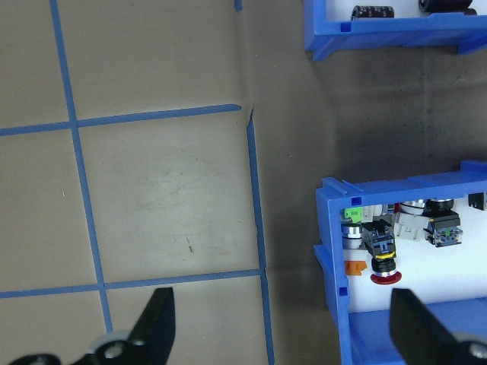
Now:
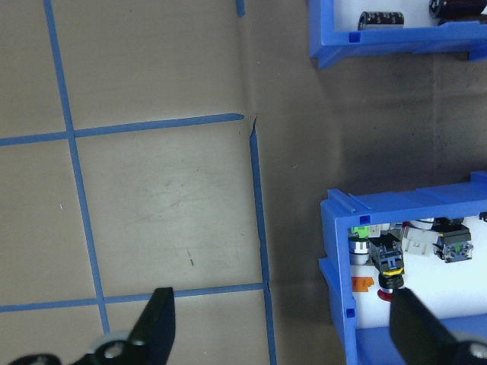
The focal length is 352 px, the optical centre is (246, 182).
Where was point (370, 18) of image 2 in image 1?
[362, 12]
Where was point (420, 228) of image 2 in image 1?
[411, 213]
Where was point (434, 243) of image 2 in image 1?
[425, 228]
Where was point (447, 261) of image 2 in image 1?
[437, 245]
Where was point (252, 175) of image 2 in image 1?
[249, 164]
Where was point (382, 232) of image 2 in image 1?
[374, 217]
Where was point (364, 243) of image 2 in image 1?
[357, 228]
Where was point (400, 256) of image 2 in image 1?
[392, 240]
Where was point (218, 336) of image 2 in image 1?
[216, 322]
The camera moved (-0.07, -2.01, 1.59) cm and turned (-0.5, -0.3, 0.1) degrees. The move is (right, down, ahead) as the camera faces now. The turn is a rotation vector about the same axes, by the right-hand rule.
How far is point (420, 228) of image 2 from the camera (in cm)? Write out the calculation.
Same point in image 1: (411, 213)
Lens distortion: small
Without the rotation = (411, 213) rotated by (0.5, 0.3, -0.1) degrees = (413, 210)
Shift in y = 210 - 228 = -18 px
Pixels from centre = 210 - 182 = 28 px
Depth = (focal length * move down - pixels from centre * move ahead) / shift = (352 * (-2.01) - 28 * 1.59) / (-18) = (-707.52 - 44.52) / (-18) = -752.04 / (-18) = 41.8 cm
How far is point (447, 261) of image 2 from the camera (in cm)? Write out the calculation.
Same point in image 1: (437, 245)
Lens distortion: small
Without the rotation = (437, 245) rotated by (0.5, 0.3, -0.1) degrees = (439, 242)
Shift in y = 242 - 261 = -19 px
Pixels from centre = 242 - 182 = 60 px
Depth = (focal length * move down - pixels from centre * move ahead) / shift = (352 * (-2.01) - 60 * 1.59) / (-19) = (-707.52 - 95.4) / (-19) = -802.92 / (-19) = 42.3 cm
